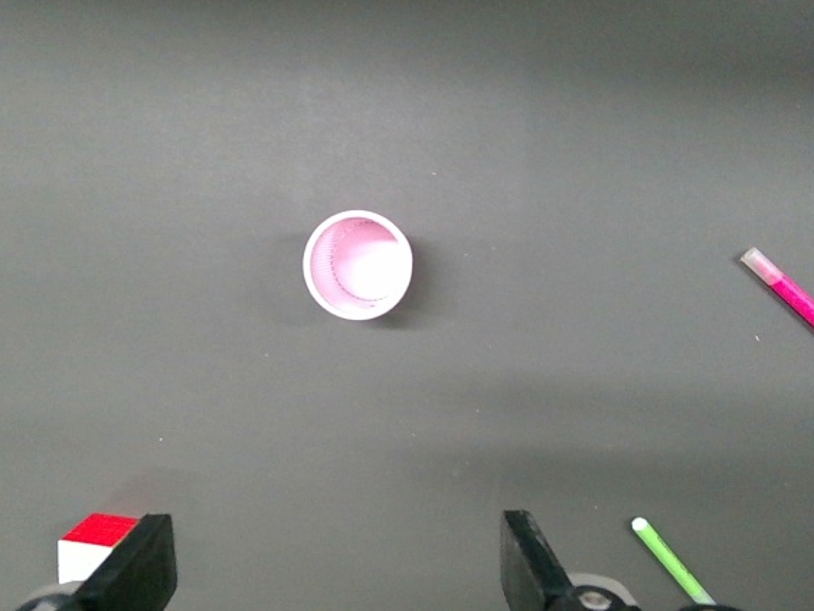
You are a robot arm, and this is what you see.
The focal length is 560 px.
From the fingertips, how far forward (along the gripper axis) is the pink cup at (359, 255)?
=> 0.391 m.
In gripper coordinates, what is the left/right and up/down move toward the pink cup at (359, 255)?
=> Left 0.005 m, up 0.108 m.
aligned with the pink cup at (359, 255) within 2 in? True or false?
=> False.
